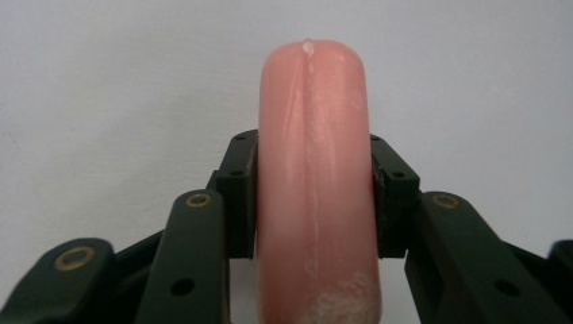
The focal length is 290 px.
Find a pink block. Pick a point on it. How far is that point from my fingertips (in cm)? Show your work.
Where the fingertips would meet: at (299, 149), depth ≈ 10.8 cm
Pink block: at (316, 253), depth ≈ 7.3 cm
Ahead = object depth - fingertip depth = 7.3 - 10.8 = -3.5 cm
Right of the fingertips ≈ 0.3 cm
Down from the fingertips ≈ 2.7 cm
Total distance = sqrt(ahead^2 + right^2 + down^2) = sqrt((-3.5)^2 + 0.3^2 + 2.7^2) = 4.4 cm
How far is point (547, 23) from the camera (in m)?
0.163
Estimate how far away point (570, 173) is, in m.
0.144
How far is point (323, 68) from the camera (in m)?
0.087
